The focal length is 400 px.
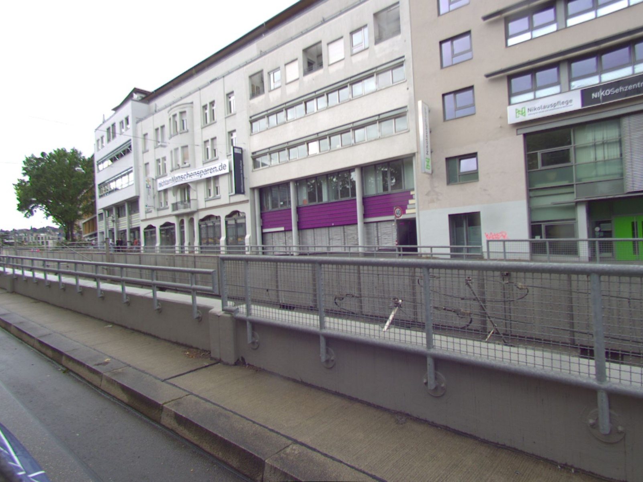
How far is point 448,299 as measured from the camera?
436 inches

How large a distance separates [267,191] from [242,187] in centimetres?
223

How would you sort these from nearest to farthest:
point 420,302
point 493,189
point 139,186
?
point 420,302 < point 493,189 < point 139,186

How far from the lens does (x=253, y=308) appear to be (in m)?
16.7

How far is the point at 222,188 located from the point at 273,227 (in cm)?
697

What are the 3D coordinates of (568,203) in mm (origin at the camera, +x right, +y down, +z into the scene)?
(12191, -1821, 19744)

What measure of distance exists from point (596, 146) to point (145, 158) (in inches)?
1731

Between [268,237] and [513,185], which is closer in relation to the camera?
[513,185]

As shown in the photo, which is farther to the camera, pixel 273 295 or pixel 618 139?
pixel 618 139

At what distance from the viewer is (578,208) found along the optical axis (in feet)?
63.8

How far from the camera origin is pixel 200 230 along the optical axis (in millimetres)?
39940

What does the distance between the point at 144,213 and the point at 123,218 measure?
452 inches

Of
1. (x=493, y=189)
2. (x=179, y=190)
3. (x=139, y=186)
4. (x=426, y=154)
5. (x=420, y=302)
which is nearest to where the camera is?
(x=420, y=302)

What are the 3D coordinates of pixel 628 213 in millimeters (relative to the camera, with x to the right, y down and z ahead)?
(14797, -1309, 19333)

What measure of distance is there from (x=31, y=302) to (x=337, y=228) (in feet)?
71.3

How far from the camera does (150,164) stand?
45932 millimetres

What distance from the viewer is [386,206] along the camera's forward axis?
26.6 metres

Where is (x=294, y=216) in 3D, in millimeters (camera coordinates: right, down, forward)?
(-2152, -1895, 31687)

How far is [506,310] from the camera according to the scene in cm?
1007

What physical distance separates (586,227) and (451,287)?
12483 mm

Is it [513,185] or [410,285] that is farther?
[513,185]

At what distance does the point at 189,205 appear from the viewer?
4078 cm

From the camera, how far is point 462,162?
22923mm
